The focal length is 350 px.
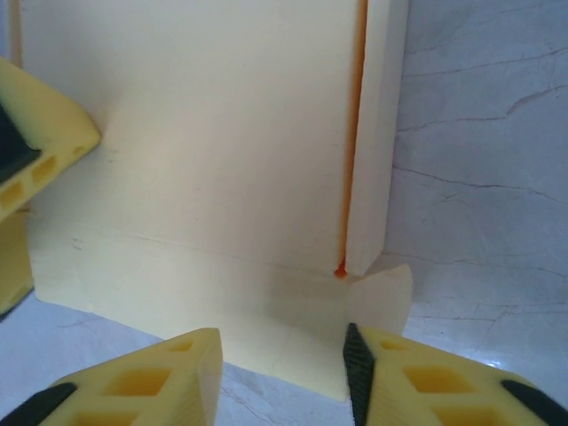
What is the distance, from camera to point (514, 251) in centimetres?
10.6

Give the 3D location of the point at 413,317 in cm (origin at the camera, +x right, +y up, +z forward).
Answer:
(4.7, -3.6, 12.2)

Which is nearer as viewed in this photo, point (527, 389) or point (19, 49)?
point (527, 389)

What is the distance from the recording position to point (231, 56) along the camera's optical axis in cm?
10.0

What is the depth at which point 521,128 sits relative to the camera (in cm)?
10.2

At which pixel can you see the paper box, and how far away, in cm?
[196, 133], 10.6 cm

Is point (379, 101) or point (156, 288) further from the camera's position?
point (156, 288)

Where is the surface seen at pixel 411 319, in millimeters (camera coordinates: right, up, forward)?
(46, -37, 122)

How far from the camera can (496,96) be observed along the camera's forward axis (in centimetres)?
10.4

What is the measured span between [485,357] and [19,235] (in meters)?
0.188

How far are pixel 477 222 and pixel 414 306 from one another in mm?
36

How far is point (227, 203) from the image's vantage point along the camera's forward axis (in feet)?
0.337

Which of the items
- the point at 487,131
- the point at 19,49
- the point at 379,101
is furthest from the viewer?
the point at 19,49

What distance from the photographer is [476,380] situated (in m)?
0.063

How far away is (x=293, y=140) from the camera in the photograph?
92mm

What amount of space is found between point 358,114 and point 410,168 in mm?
41

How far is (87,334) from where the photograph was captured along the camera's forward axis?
8.18 inches

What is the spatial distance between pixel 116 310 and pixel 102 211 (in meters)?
0.038
